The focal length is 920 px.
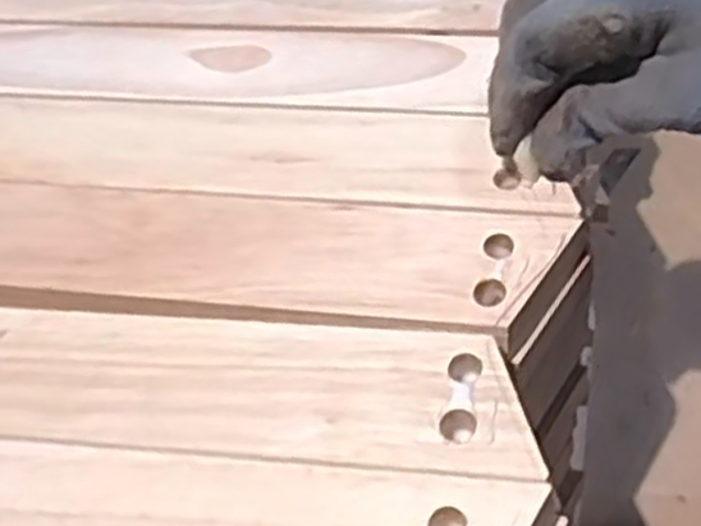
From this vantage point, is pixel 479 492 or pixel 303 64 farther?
pixel 303 64

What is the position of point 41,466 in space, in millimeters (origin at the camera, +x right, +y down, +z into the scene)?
(-85, 55, 284)

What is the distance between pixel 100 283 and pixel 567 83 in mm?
166

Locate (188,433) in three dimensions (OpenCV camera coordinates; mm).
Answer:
(-45, 47, 281)

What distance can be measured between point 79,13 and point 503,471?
0.927 ft

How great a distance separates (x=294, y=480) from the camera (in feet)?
0.867

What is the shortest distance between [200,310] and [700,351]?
0.370 m

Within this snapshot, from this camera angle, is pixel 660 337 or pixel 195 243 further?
pixel 660 337

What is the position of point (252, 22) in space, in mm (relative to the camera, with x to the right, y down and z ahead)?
(-41, -102, 391)

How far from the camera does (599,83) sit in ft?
0.920

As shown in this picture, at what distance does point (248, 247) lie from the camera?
0.318 metres

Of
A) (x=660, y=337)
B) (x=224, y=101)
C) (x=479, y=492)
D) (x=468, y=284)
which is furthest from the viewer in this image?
(x=660, y=337)

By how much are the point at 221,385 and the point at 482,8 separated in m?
0.183

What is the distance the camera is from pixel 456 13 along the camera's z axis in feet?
1.207

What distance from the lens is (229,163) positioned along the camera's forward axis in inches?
13.48

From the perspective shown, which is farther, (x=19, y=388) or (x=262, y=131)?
(x=262, y=131)

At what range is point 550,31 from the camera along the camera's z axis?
0.265 metres

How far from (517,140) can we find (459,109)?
0.152 feet

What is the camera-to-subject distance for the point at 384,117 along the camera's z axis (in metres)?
0.342

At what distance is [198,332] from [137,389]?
0.024 metres

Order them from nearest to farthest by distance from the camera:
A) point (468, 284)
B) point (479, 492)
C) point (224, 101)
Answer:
1. point (479, 492)
2. point (468, 284)
3. point (224, 101)

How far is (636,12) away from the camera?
252mm

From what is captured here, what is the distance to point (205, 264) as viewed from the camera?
317 mm
